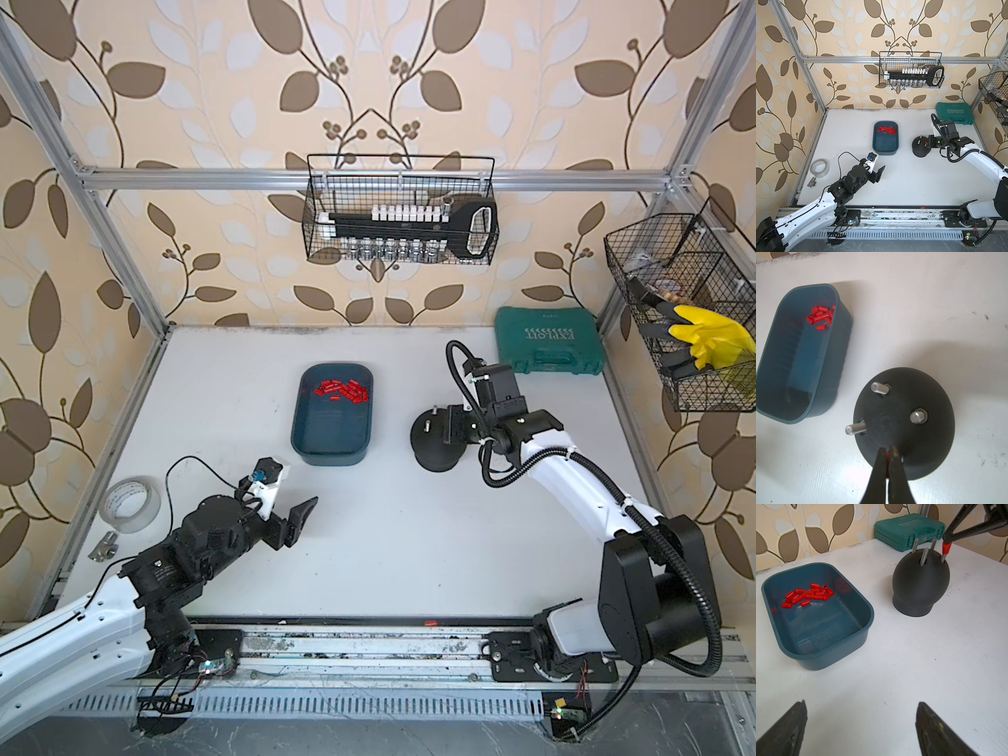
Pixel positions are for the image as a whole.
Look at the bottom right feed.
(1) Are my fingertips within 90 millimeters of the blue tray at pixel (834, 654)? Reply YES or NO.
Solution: NO
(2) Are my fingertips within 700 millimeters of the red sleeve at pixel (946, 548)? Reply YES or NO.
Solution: YES
